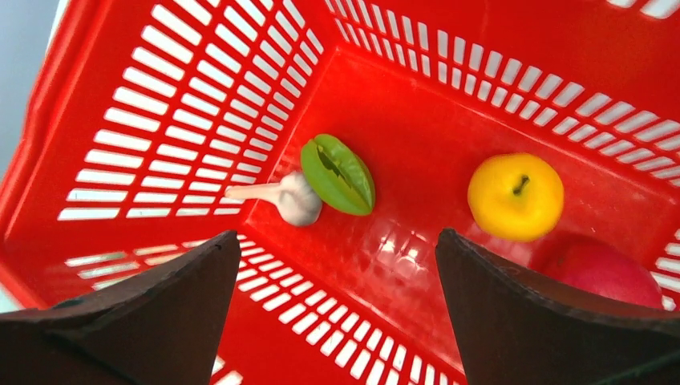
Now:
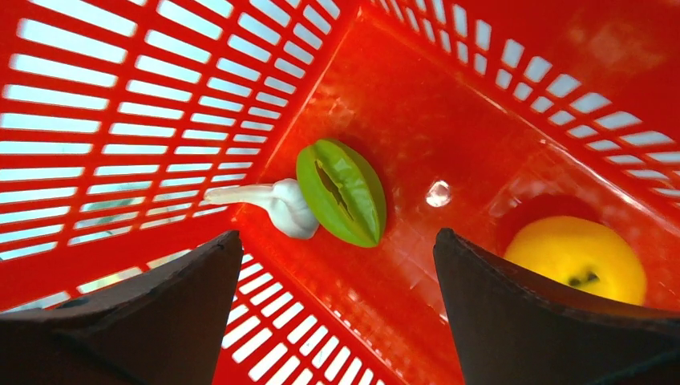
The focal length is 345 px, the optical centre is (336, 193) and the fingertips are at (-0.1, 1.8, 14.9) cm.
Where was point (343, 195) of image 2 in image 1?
[340, 170]
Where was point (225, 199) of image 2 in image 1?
[242, 194]
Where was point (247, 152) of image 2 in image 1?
[258, 157]
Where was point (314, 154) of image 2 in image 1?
[315, 144]
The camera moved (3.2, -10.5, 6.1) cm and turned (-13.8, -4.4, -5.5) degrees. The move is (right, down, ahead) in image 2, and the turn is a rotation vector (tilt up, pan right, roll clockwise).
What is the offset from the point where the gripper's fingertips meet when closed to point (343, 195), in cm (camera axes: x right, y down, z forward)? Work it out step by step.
Match in image 1: (340, 170)
Lens distortion: small
Corrected for the turn = (340, 170) rotated by (13.8, 4.4, 5.5) degrees = (374, 85)
Disparity in y = 85 − 195 = -110 px
Pixels from centre = 85 − 193 = -108 px
Depth = (focal length × move down − pixels from centre × move ahead) ÷ disparity = (345 × (-10.5) − (-108) × 6.1) ÷ (-110) = (-3622.5 − (-658.8)) ÷ (-110) = -2963.7 ÷ (-110) = 26.9 cm
Right of the camera = (x − centre x) × depth ÷ focal length = (343 − 336) × 26.9 ÷ 345 = 0.5 cm
Down from the camera = (y − centre y) × depth ÷ focal length = (195 − 193) × 26.9 ÷ 345 = 0.2 cm
From the fingertips = (right, down, depth) − fingertips = (0.5, 0.2, 26.9) − (-0.1, 1.8, 14.9) = (0.6, -1.6, 12.0) cm
Between the fingers? no
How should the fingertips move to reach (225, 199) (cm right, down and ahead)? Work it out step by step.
Match in image 1: (242, 194)
Lens distortion: small
Corrected for the turn = (242, 194) rotated by (13.8, 4.4, 5.5) degrees = (272, 102)
Disparity in y = 102 − 199 = -97 px
Pixels from centre = 102 − 193 = -91 px
Depth = (focal length × move down − pixels from centre × move ahead) ÷ disparity = (345 × (-10.5) − (-91) × 6.1) ÷ (-97) = (-3622.5 − (-555.1)) ÷ (-97) = -3067.4 ÷ (-97) = 31.6 cm
Right of the camera = (x − centre x) × depth ÷ focal length = (225 − 336) × 31.6 ÷ 345 = -10.2 cm
Down from the camera = (y − centre y) × depth ÷ focal length = (199 − 193) × 31.6 ÷ 345 = 0.5 cm
From the fingertips = (right, down, depth) − fingertips = (-10.2, 0.5, 31.6) − (-0.1, 1.8, 14.9) = (-10.1, -1.3, 16.7) cm
Between the fingers? no
